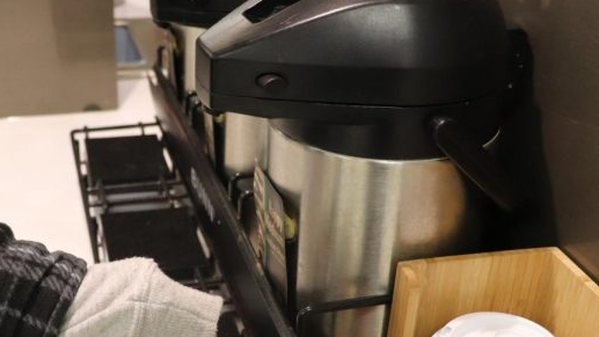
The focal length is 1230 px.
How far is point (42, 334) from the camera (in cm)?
81.3
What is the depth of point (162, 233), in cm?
124.7
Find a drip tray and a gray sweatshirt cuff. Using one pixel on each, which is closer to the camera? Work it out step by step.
Drip tray: at (158, 240), depth ≈ 123.2 cm
Gray sweatshirt cuff: at (136, 332), depth ≈ 82.0 cm
Comparison: 82.0 < 123.2
Answer: gray sweatshirt cuff
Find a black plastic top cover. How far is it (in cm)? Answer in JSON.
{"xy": [363, 55], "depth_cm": 79.8}
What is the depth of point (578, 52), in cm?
84.5
